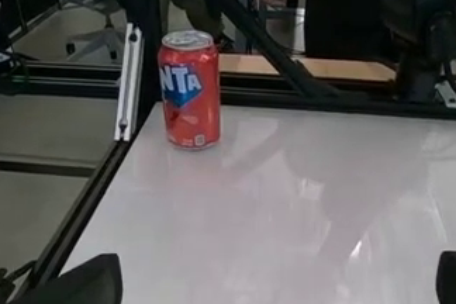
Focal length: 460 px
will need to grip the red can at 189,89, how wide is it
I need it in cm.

6 cm

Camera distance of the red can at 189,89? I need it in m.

0.49 m

